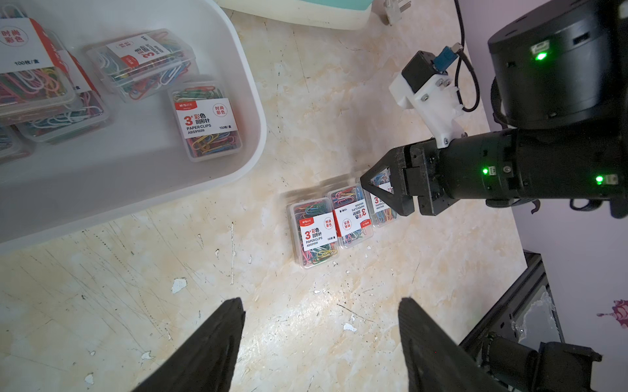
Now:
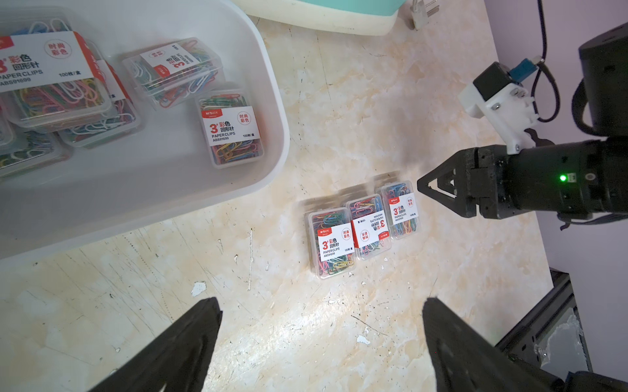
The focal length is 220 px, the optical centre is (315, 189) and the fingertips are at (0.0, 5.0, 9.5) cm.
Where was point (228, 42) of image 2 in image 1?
[202, 34]
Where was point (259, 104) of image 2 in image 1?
[235, 97]
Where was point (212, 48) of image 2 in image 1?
[184, 39]
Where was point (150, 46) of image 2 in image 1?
[117, 37]
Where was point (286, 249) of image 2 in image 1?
[269, 241]
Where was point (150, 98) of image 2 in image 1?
[118, 89]
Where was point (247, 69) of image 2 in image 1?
[221, 61]
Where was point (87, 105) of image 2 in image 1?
[48, 95]
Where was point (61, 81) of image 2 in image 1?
[16, 70]
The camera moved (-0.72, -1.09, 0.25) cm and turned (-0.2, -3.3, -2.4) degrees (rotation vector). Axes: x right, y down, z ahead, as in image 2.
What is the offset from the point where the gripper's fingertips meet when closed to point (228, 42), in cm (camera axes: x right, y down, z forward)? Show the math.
In image 1: (202, 34)
Lens distortion: small
Corrected for the turn = (202, 34) rotated by (0.2, 3.3, 2.4) degrees = (224, 33)
Parallax in y = 33 − 42 = -9 px, too small to triangulate
Estimated depth ≈ 21.2 cm
Right of the camera ≈ -8.4 cm
Down from the camera ≈ -13.3 cm
Offset = (right, down, depth) − fingertips = (-8.4, -13.3, 21.2) − (0.0, 5.0, 9.5) = (-8.4, -18.3, 11.7) cm
Between the fingers? no
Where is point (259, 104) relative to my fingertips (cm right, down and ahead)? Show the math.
In image 1: (235, 97)
Lens distortion: small
Corrected for the turn = (235, 97) rotated by (0.2, 3.3, 2.4) degrees = (253, 95)
Parallax in y = 95 − 104 = -9 px, too small to triangulate
Estimated depth ≈ 22.0 cm
Right of the camera ≈ -5.7 cm
Down from the camera ≈ -7.9 cm
Offset = (right, down, depth) − fingertips = (-5.7, -7.9, 22.0) − (0.0, 5.0, 9.5) = (-5.7, -12.9, 12.5) cm
Between the fingers? no
